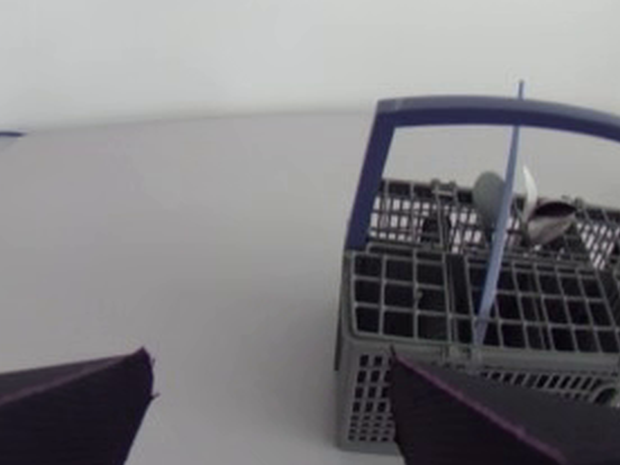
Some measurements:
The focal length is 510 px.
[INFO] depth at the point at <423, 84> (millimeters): 706
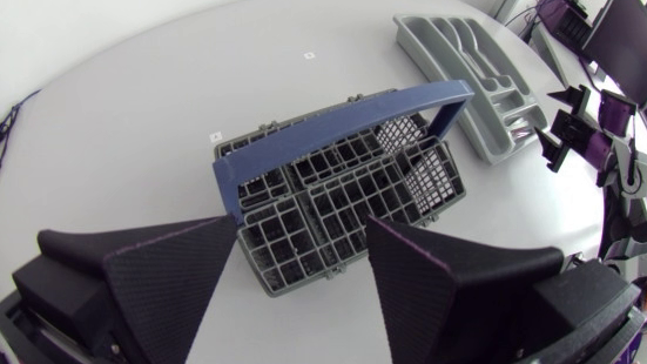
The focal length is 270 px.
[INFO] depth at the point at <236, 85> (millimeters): 415
